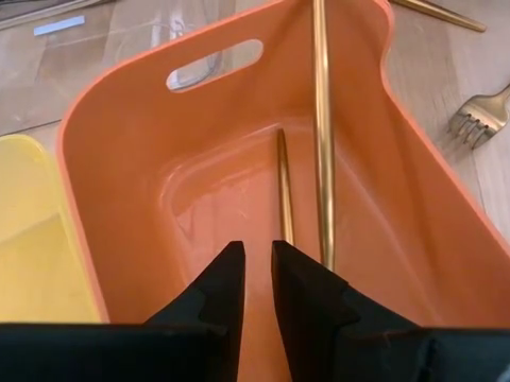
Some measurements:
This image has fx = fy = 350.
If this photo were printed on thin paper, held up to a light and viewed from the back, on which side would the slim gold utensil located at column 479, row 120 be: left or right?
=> left
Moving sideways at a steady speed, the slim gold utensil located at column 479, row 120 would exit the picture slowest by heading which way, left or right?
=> left
